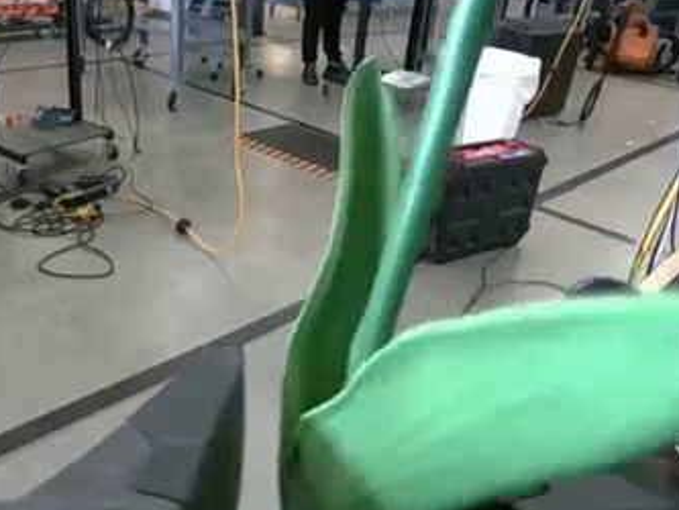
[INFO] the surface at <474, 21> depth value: 7.7 cm
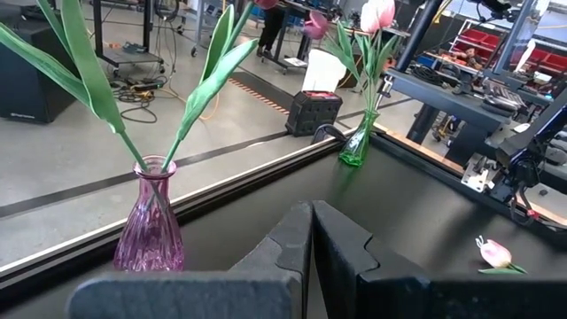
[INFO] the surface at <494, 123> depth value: 92.4 cm
